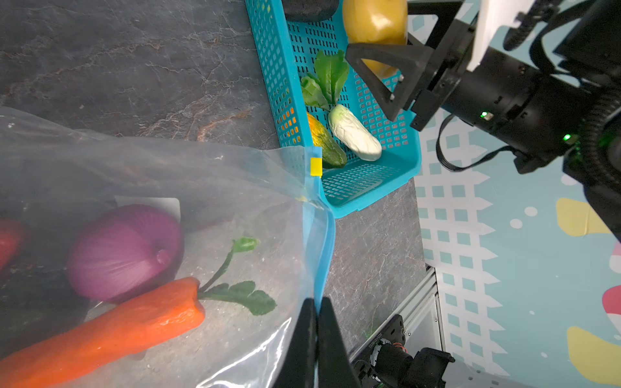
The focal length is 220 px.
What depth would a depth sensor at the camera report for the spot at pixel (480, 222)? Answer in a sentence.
The photo places the spot at pixel (480, 222) at a depth of 54.1 cm.
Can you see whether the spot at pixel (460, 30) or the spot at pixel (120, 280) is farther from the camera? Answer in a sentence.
Seen from the camera, of the spot at pixel (460, 30) and the spot at pixel (120, 280) the further one is the spot at pixel (460, 30).
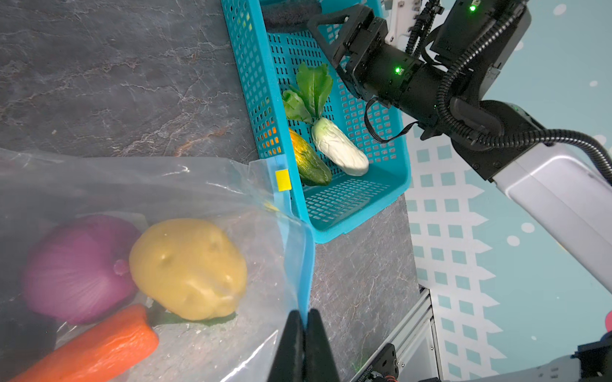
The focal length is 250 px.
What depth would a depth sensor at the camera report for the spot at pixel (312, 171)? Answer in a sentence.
The photo places the spot at pixel (312, 171) at a depth of 35.2 cm.
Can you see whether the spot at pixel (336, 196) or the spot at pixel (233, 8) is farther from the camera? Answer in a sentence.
Seen from the camera, of the spot at pixel (336, 196) and the spot at pixel (233, 8) the further one is the spot at pixel (336, 196).
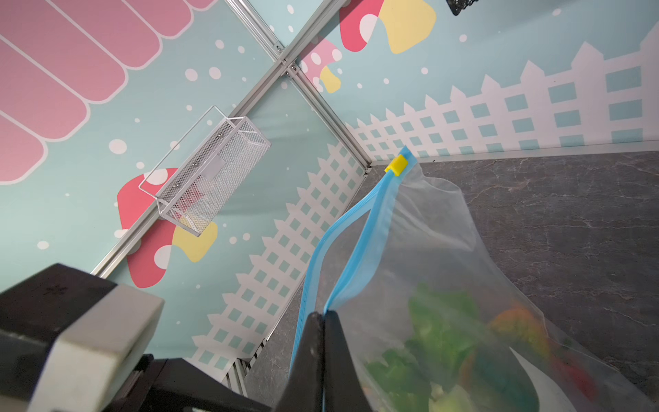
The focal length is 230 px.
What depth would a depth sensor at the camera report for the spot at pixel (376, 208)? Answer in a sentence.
The photo places the spot at pixel (376, 208) at a depth of 11.1 cm.
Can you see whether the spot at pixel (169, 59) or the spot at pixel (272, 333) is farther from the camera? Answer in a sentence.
Seen from the camera, of the spot at pixel (169, 59) and the spot at pixel (272, 333) the further one is the spot at pixel (272, 333).
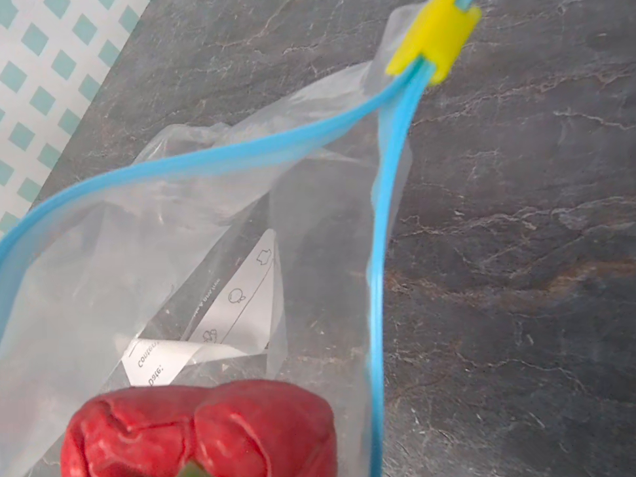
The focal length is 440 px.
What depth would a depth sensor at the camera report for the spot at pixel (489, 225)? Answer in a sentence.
The photo places the spot at pixel (489, 225) at a depth of 24.8 cm.
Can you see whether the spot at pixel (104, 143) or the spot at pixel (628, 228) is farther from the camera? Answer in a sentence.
Seen from the camera, of the spot at pixel (104, 143) and the spot at pixel (628, 228) the further one is the spot at pixel (104, 143).
